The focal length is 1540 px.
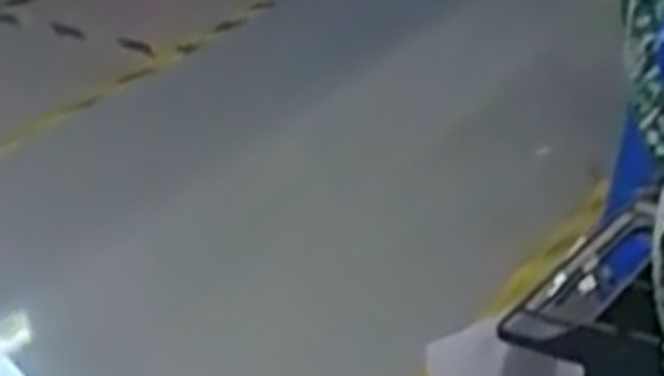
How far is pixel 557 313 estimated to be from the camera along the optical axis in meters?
0.56

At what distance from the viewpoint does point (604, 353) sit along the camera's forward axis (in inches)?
20.72

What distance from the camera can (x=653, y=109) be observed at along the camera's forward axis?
46.5 cm

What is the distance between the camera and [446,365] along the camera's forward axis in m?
0.56

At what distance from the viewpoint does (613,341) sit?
522 millimetres

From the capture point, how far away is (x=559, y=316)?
1.840ft

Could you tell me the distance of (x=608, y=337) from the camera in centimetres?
52.5

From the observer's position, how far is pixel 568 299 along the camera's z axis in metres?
0.57
